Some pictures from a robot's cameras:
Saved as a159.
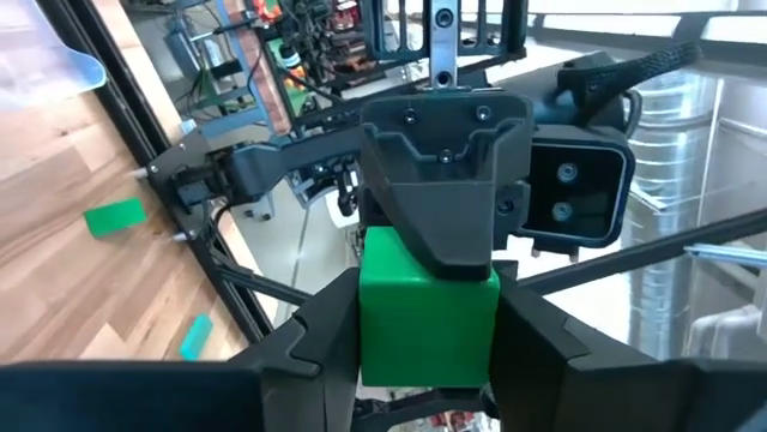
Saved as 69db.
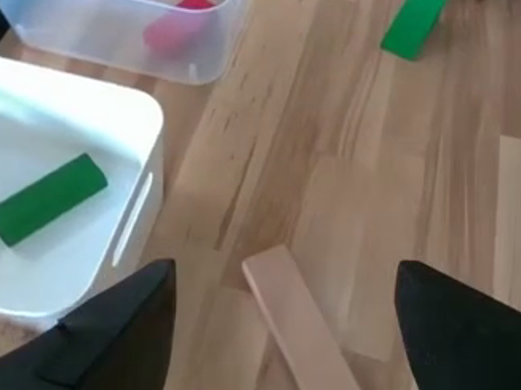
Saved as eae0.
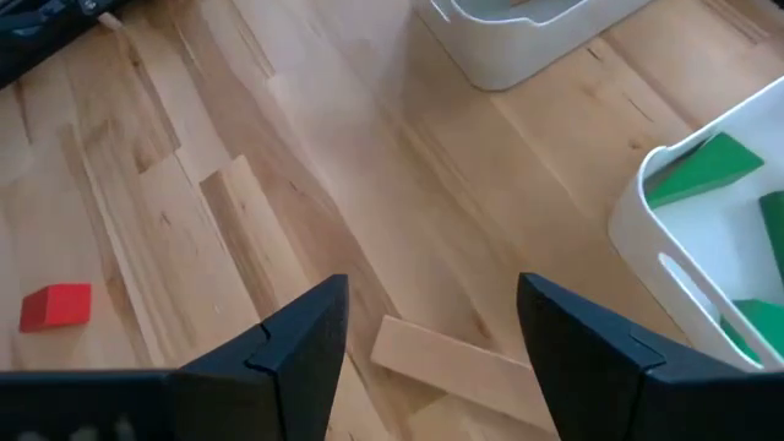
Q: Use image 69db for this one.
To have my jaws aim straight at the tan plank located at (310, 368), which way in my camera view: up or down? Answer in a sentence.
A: Go down.
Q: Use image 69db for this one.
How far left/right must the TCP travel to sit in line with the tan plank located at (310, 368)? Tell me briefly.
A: Just about 2.5 cm right.
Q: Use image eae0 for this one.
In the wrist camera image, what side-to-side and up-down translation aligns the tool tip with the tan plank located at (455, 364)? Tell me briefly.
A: Roughly 2.4 cm right and 11.4 cm down.
